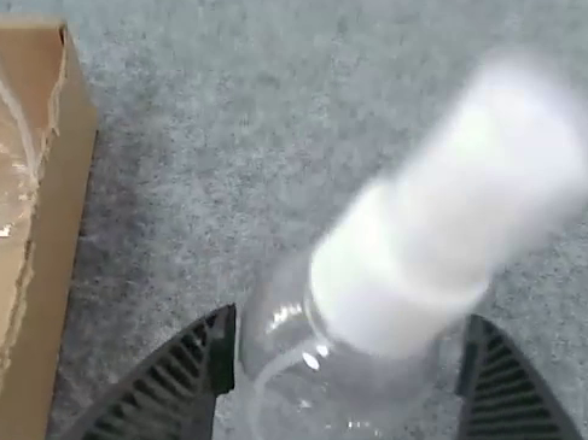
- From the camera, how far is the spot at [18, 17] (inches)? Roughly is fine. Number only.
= 11
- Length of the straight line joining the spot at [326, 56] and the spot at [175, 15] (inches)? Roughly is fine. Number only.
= 3
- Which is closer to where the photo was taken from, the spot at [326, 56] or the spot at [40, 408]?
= spot at [40, 408]
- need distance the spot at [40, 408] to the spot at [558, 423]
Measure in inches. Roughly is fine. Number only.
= 6
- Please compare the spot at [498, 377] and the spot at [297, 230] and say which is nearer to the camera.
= spot at [498, 377]
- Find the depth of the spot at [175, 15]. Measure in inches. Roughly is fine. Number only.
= 11
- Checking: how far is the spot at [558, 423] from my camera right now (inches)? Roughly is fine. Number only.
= 3
